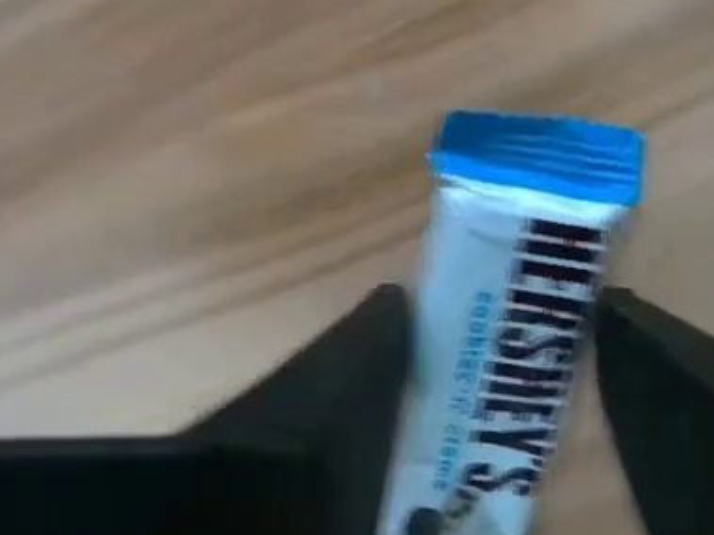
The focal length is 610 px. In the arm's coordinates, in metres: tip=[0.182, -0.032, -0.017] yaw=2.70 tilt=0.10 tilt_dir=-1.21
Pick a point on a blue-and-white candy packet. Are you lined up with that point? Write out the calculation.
Blue-and-white candy packet: at (522, 300)
Going straight down, the gripper lands at: (508, 309)
Error right in the picture ≈ 0.001 m
Error up in the picture ≈ 0.009 m
Picture right, in the arm's axes = (cos(yaw), sin(yaw)) = (cos(2.70), sin(2.70)) = (-0.904, 0.427)
Picture up, in the arm's axes = (-sin(yaw), cos(yaw)) = (-0.427, -0.904)
Move = error right × picture right + error up × picture up = 0.001 × (-0.904, 0.427) + 0.009 × (-0.427, -0.904) = (-0.005, -0.008) m
Goal = tip + move = (0.182, -0.032) + (-0.005, -0.008) = (0.177, -0.040) m
Distance to move = √((-0.005)² + (-0.008)²) = 0.009 m
Lined up (within 0.02 m)? 0.009 < 0.02, so yes
